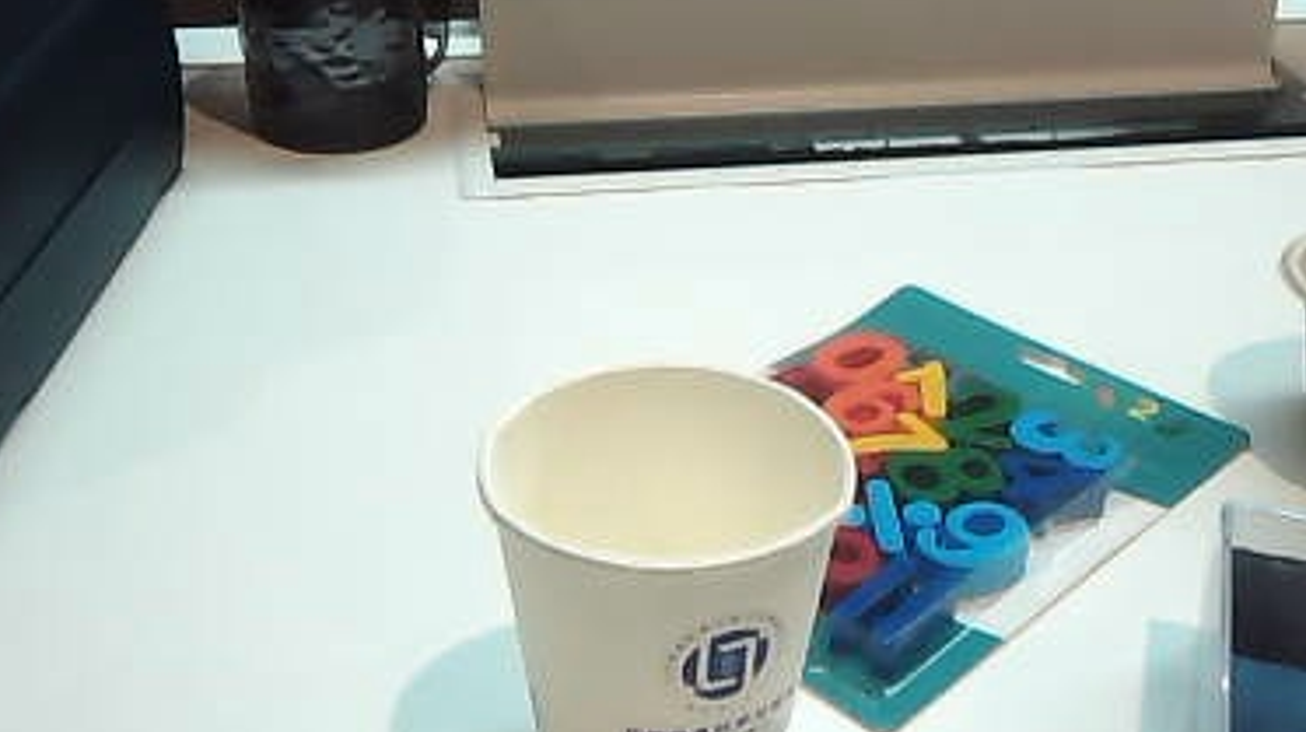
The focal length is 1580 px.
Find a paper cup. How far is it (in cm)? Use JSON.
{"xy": [667, 597], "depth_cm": 29.2}
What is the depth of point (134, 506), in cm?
44.3
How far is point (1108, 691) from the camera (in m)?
0.384
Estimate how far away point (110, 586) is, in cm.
41.2
